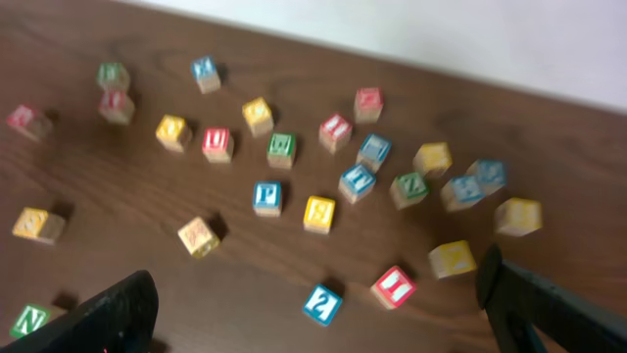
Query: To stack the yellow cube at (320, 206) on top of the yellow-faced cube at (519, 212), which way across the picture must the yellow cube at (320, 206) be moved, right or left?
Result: right
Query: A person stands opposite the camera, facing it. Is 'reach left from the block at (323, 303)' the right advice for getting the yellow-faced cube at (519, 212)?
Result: yes
